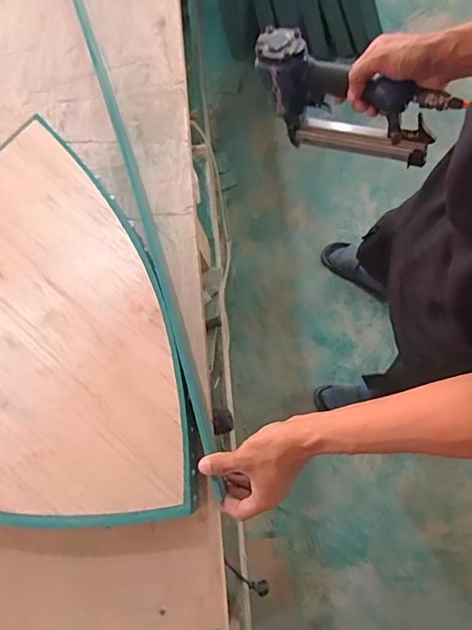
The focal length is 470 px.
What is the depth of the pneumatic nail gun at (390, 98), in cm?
62.6
